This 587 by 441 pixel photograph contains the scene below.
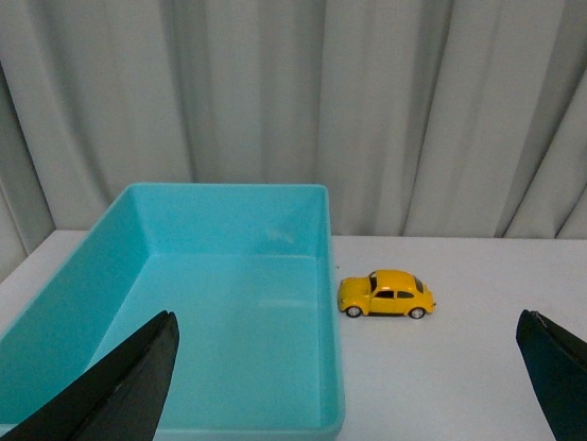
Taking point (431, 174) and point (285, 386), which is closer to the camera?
point (285, 386)

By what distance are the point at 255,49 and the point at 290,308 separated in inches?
11.27

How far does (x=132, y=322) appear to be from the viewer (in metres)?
0.453

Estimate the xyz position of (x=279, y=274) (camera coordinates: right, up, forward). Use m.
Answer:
(-0.017, -0.067, 0.526)

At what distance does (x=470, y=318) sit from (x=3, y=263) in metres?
0.564

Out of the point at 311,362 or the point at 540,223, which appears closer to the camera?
the point at 311,362

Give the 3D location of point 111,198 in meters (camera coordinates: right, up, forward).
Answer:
(-0.250, 0.031, 0.589)

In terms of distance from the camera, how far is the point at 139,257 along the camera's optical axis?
0.522m

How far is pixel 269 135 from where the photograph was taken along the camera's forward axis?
1.719ft

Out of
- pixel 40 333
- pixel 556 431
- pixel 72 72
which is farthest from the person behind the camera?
pixel 72 72

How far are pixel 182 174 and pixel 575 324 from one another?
49.9cm

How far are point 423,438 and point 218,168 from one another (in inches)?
15.10

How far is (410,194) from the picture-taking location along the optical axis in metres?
0.578

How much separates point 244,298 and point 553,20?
0.440 m

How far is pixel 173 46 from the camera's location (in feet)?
1.530

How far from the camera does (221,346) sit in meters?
0.423

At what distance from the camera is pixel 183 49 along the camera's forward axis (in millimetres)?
476

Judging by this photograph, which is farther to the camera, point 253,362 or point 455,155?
point 455,155

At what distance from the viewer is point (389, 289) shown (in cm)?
44.8

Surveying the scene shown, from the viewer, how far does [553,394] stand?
86 mm

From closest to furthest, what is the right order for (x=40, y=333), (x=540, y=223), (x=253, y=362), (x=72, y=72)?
1. (x=40, y=333)
2. (x=253, y=362)
3. (x=72, y=72)
4. (x=540, y=223)

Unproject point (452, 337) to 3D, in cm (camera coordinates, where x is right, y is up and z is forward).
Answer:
(16.8, -12.3, 44.1)

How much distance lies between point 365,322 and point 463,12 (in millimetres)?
337
